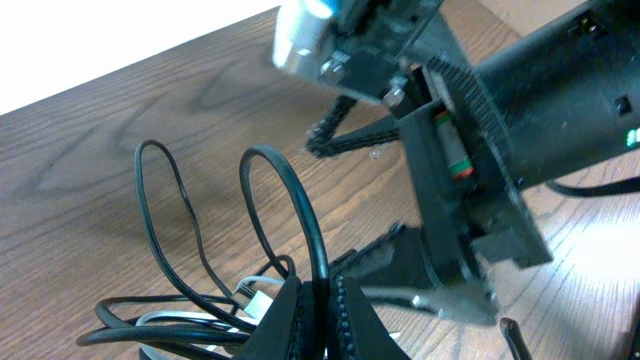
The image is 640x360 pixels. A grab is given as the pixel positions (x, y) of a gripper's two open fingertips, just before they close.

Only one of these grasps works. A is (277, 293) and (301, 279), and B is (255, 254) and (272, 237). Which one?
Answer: B

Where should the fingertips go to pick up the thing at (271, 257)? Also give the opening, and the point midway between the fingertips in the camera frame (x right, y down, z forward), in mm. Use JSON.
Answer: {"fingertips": [[254, 253], [277, 239]], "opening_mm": 31, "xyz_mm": [-64, 75, 370]}

